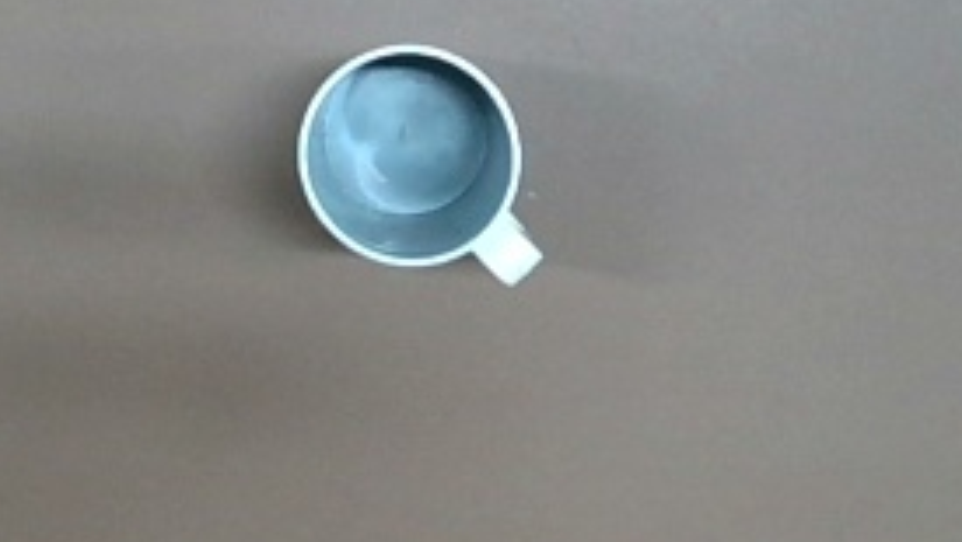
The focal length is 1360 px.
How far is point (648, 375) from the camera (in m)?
0.609
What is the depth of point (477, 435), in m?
0.613
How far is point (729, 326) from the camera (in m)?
0.606
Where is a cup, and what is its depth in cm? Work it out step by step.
Position in the image: (407, 155)
Opposite edges: (303, 137), (520, 174)
Apparent size = √((520 − 303)² + (174 − 137)²) = 220 px
Actual size ≈ 9.3 cm
Distance = focal length × actual size ÷ apparent size = 1360 × 9.3 ÷ 220 = 57.5 cm
